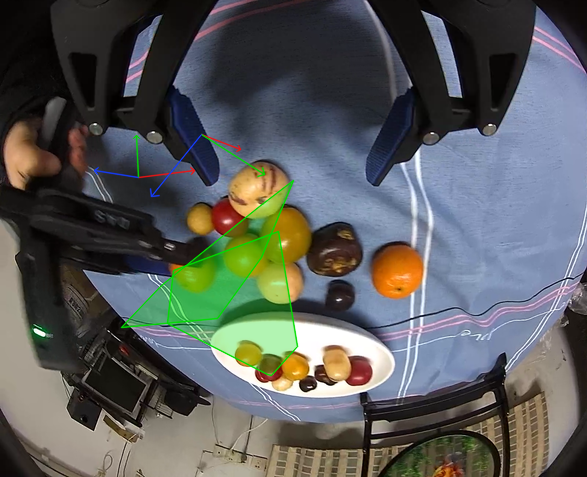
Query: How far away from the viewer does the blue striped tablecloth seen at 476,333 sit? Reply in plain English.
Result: Maybe 231mm.
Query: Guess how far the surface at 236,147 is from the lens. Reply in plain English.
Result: Roughly 152mm from the viewpoint.
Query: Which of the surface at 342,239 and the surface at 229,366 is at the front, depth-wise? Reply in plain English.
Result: The surface at 342,239 is closer to the camera.
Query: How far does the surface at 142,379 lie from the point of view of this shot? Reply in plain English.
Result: I'd estimate 1091mm.
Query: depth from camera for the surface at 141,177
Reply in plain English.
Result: Somewhere near 176mm.
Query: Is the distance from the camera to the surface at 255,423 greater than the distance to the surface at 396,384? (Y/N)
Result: Y.
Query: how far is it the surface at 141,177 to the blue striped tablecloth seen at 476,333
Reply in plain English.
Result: I'd say 464mm.
